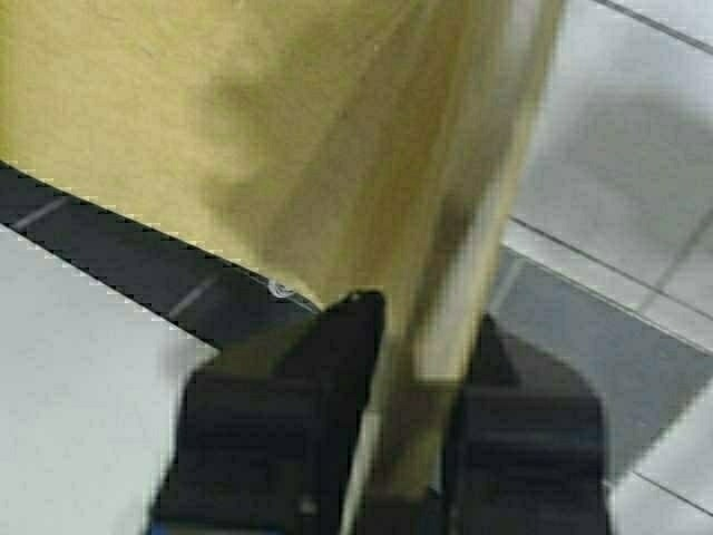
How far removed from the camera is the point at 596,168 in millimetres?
847

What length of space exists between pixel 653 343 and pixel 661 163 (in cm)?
24.8

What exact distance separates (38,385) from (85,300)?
15.1cm

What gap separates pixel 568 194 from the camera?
0.875 metres

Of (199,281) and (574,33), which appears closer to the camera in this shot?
(574,33)

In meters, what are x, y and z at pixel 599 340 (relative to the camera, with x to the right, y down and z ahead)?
(0.280, 0.120, 0.949)

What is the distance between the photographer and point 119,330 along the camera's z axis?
939 mm

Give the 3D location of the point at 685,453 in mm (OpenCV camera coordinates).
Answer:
(409, 279, 986)

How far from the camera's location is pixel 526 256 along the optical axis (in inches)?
36.75

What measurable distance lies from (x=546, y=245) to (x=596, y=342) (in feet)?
0.499

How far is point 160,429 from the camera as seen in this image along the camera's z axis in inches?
33.46

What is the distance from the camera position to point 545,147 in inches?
33.80

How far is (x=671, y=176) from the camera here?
2.691ft

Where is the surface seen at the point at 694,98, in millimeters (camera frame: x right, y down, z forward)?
(329, -161, 770)

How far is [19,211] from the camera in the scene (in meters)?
1.029

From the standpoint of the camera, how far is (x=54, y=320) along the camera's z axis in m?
0.911

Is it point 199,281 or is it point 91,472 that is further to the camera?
point 199,281

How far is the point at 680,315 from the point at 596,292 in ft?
0.343

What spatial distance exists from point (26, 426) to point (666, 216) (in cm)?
76.1

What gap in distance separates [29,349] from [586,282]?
0.688 m
